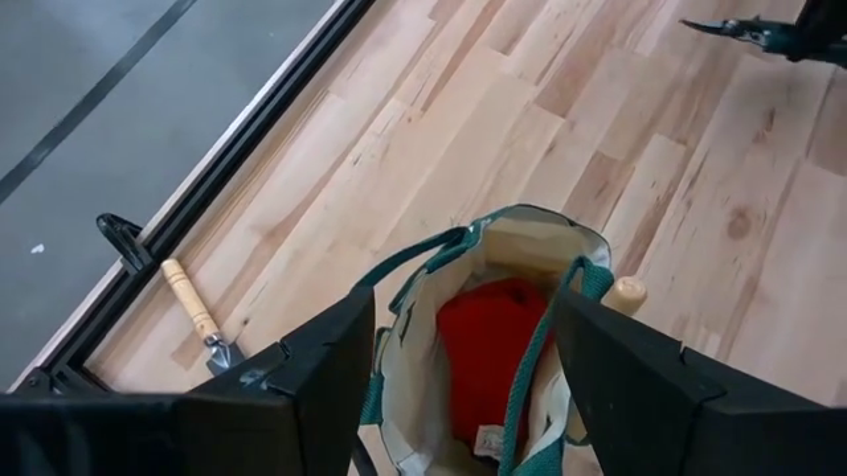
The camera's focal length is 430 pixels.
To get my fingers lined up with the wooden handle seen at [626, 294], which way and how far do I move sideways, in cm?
9.3 centimeters to the right.
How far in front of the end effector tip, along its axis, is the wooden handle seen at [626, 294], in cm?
Roughly 10.2 centimeters.
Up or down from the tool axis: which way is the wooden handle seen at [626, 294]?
Down.
